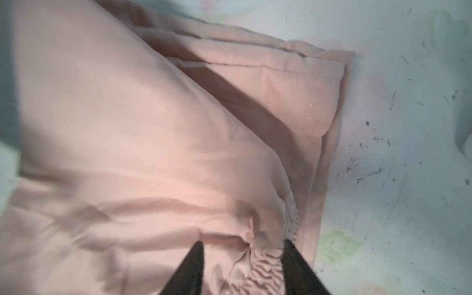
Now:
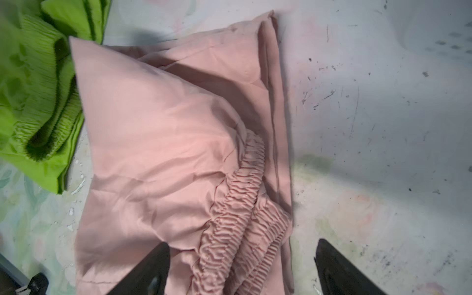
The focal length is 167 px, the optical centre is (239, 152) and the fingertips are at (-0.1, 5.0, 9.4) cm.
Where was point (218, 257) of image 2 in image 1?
out of view
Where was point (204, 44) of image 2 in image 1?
[258, 59]
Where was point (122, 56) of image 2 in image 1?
[126, 31]
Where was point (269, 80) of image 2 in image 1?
[325, 137]
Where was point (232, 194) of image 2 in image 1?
[254, 277]
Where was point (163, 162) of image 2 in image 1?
[150, 197]
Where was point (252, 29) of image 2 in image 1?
[334, 73]
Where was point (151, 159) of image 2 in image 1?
[132, 188]
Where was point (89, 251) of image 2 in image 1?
out of view
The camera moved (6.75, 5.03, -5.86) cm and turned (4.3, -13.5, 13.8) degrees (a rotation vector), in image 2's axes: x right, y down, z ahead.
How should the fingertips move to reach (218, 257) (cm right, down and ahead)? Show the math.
Match in image 1: out of view, so can't triangulate
Depth by eye ≈ 15.0 cm
Right of the camera ≈ -1.9 cm
Down from the camera ≈ 8.9 cm
From the fingertips = (right, down, depth) - fingertips = (-1.9, 8.9, 15.0) - (-0.1, 5.0, 9.4) = (-1.8, 3.9, 5.6) cm
Is that point where the fingertips would close? no
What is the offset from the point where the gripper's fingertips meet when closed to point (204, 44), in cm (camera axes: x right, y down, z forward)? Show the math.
Match in image 1: (258, 59)
Lens distortion: small
Corrected for the turn = (258, 59) rotated by (-4.3, 13.5, -13.8) degrees = (276, 65)
Disparity in x = 276 - 204 = 72 px
Pixels from centre = 276 - 239 = 37 px
Depth = (focal length · move right - pixels from centre · move ahead) / disparity = (167 · 6.75 - 37 · (-5.86)) / 72 = (1127.25 - (-216.82)) / 72 = 1344.07 / 72 = 18.7 cm
Right of the camera ≈ -3.9 cm
Down from the camera ≈ -11.3 cm
From the fingertips = (right, down, depth) - fingertips = (-3.9, -11.3, 18.7) - (-0.1, 5.0, 9.4) = (-3.8, -16.3, 9.3) cm
Is that point where the fingertips would close? no
